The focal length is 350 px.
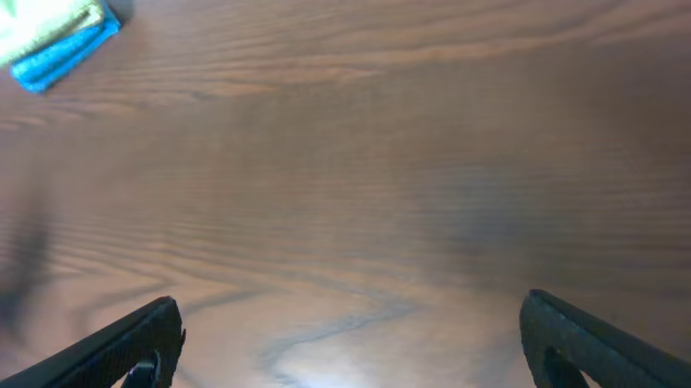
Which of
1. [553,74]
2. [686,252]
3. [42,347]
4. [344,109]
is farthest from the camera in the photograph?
[42,347]

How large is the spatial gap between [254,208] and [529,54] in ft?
0.766

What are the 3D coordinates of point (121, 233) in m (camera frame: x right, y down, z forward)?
(-0.205, 0.038, 0.323)

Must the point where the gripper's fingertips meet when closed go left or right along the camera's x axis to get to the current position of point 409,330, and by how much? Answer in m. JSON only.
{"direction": "right", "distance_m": 0.040}

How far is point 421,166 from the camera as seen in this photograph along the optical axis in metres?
0.243

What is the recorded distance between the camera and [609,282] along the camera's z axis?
18.2 cm

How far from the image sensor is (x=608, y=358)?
6.4cm

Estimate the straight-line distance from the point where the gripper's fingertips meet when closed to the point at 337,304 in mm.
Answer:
140

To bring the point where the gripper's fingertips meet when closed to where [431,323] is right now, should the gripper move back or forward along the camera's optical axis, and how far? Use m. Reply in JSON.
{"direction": "forward", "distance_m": 0.111}

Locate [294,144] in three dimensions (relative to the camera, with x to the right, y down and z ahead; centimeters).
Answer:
(-4.0, -3.9, 29.0)

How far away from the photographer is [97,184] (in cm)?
36.0

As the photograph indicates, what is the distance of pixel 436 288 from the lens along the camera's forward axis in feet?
0.694

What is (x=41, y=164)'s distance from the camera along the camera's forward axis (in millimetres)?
411

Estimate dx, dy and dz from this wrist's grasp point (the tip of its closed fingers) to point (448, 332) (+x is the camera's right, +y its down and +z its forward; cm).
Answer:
(6.1, 4.6, 10.6)

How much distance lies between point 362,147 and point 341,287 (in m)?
0.104

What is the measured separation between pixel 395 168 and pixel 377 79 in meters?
0.083

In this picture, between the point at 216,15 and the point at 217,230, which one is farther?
the point at 216,15

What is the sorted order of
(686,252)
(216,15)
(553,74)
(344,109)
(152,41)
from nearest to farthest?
(686,252) → (553,74) → (344,109) → (216,15) → (152,41)

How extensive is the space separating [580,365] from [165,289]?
0.948ft

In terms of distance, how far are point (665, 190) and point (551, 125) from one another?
0.223 ft

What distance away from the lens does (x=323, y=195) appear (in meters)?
0.263

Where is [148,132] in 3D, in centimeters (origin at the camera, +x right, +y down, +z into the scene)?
(-20.2, -6.3, 36.2)

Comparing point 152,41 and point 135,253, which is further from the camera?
point 152,41

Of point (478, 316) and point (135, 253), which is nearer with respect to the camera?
point (478, 316)

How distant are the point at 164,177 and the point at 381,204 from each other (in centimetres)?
21.5

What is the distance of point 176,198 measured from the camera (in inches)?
12.36

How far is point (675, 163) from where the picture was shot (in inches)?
7.50
